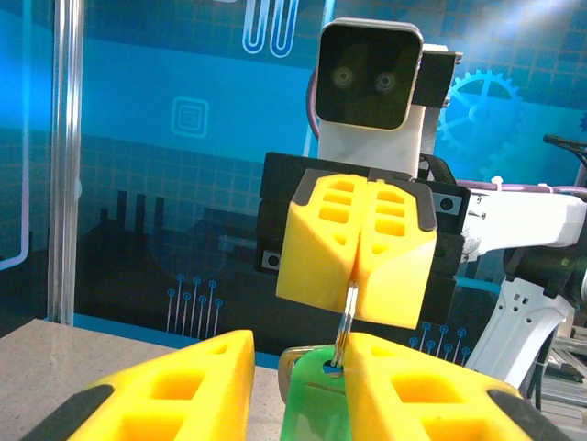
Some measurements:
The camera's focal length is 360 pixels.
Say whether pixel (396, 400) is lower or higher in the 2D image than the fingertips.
In the 2D image, pixel (396, 400) appears lower than the fingertips.
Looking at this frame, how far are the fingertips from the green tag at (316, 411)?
Something like 0.8 inches.
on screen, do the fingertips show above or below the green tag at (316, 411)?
The fingertips appear above the green tag at (316, 411) in the photo.
